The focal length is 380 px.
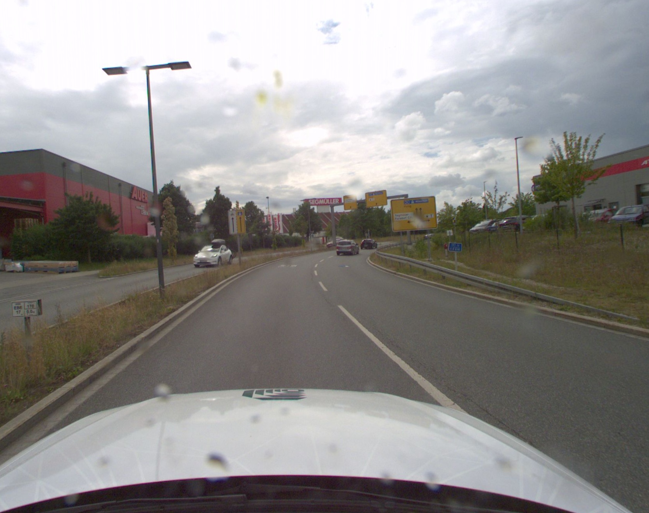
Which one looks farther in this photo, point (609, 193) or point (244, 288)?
point (609, 193)

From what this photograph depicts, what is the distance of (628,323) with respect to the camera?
711 cm

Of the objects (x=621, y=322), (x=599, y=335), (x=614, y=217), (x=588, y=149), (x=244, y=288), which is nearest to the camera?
(x=599, y=335)

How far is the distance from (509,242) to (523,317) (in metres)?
13.8

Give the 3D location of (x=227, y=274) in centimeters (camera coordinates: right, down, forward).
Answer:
(-453, 83, 1686)

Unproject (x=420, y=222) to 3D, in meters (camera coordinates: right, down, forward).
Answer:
(5.72, -2.10, 24.57)

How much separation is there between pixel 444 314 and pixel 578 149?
46.8 feet

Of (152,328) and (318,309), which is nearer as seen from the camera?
(152,328)

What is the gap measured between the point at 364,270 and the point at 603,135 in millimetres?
11972

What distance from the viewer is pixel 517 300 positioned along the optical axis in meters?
9.74

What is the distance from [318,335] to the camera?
6.50 metres

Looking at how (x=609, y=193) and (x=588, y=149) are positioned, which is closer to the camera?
(x=588, y=149)

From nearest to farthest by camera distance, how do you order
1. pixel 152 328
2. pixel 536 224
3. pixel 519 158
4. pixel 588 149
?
pixel 152 328 → pixel 588 149 → pixel 536 224 → pixel 519 158

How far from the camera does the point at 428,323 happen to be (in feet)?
24.8

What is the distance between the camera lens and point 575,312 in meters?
8.24

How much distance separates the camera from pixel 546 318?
8.13 meters

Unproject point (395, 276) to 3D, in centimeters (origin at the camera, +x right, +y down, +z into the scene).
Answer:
(307, 88, 1795)

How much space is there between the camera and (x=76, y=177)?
39701mm

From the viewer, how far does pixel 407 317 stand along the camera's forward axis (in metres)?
8.21

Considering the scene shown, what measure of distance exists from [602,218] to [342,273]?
1970cm

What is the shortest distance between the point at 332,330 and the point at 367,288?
6.56m

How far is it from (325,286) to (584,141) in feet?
43.5

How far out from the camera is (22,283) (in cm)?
1745
